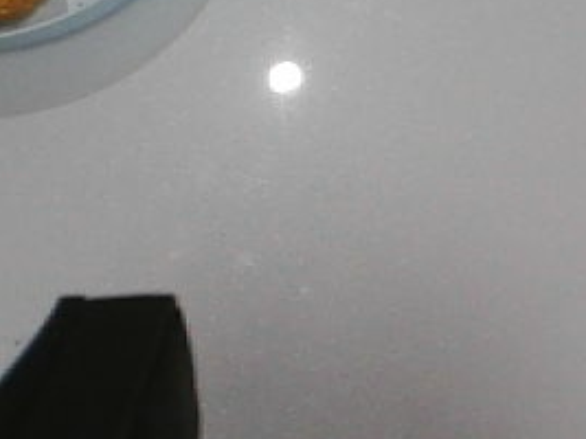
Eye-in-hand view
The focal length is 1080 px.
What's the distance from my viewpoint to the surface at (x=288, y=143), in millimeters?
417 millimeters
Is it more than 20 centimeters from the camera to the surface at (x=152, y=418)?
No
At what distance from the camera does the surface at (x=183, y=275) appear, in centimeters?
40 centimeters
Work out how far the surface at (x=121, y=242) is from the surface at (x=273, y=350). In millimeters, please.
72 millimeters
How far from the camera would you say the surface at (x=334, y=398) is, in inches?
15 inches
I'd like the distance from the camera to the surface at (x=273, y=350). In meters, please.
0.39 meters
